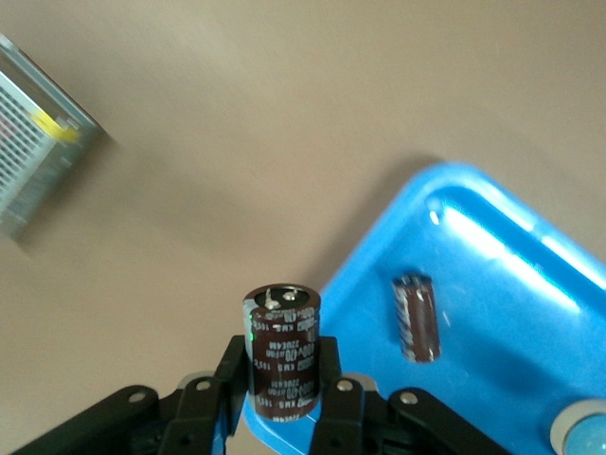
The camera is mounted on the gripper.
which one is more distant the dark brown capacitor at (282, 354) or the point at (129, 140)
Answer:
point at (129, 140)
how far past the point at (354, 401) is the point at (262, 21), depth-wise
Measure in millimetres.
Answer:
152
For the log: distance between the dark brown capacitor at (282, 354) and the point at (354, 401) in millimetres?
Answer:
33
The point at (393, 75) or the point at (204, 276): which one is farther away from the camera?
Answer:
point at (204, 276)
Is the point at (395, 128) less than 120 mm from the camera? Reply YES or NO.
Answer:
NO
